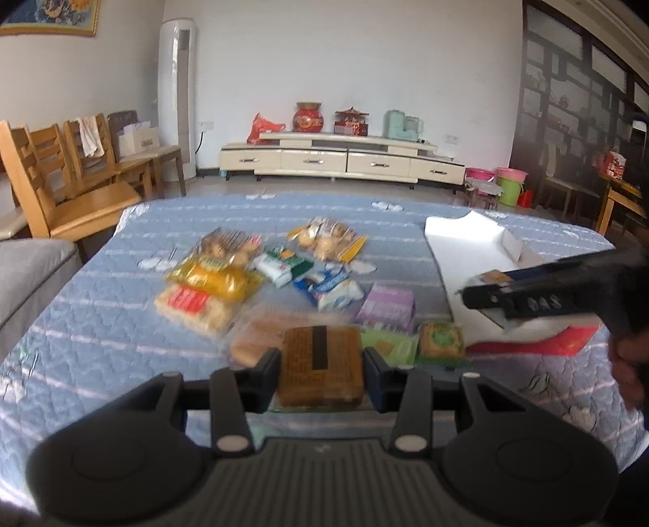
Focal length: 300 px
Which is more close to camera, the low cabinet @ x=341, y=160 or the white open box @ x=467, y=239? The white open box.
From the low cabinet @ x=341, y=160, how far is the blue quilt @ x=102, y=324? 2.56 meters.
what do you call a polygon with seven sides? a heptagon
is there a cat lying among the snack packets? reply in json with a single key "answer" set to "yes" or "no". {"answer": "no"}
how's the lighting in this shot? fairly bright, indoor light
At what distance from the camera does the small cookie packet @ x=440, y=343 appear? 0.27 meters.
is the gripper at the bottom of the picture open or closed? open
